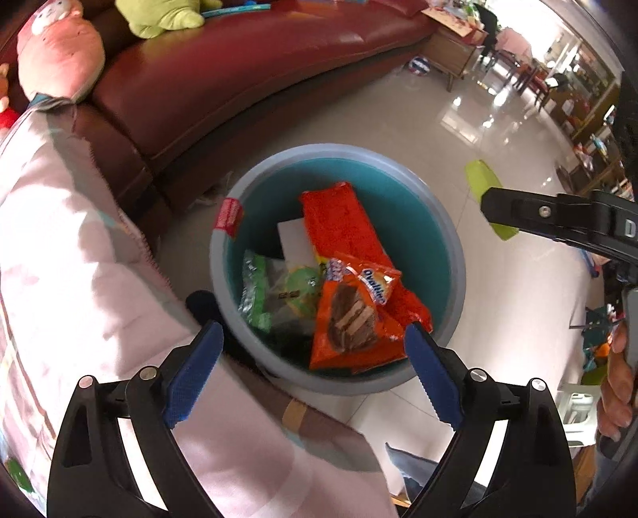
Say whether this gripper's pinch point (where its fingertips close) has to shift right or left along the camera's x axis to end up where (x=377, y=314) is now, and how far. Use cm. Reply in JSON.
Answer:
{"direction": "right", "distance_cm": 4.6}

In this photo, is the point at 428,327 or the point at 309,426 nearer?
the point at 309,426

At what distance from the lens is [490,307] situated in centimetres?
67.1

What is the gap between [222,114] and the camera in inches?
15.31

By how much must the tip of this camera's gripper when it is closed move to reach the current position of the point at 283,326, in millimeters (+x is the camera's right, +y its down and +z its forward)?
(-21, 14, 45)

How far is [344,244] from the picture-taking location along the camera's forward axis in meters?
0.245

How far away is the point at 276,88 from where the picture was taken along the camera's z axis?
0.458 m

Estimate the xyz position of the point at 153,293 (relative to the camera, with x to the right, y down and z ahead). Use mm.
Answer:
(-96, 20, 125)

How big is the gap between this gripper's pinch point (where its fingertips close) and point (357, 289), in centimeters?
5.6

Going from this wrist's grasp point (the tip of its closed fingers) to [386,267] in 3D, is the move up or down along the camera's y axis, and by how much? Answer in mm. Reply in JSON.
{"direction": "up", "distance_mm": 27}

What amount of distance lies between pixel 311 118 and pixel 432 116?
70.6 cm

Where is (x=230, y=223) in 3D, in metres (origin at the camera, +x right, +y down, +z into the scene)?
(-0.067, -0.029, 0.192)

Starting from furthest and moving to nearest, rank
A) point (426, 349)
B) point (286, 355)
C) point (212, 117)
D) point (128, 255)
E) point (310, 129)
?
point (310, 129) > point (212, 117) > point (286, 355) > point (128, 255) > point (426, 349)

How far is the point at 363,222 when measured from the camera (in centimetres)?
26.2

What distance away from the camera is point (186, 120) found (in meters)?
0.328

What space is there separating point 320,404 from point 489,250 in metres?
0.793

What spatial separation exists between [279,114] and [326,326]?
586 millimetres

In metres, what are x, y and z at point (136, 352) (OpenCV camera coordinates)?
(-0.086, 0.046, 0.092)

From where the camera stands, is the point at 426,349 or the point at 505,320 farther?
the point at 505,320

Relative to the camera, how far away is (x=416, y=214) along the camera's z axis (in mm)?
253

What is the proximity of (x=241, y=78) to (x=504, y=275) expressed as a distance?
1.030 meters

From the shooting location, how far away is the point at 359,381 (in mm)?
162

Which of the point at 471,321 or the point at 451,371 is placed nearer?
the point at 451,371

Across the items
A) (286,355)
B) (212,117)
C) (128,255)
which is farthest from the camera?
(212,117)

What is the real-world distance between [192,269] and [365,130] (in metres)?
0.806

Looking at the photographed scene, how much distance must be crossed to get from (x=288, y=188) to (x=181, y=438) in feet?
0.776

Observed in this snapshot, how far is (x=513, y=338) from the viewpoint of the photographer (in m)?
0.640
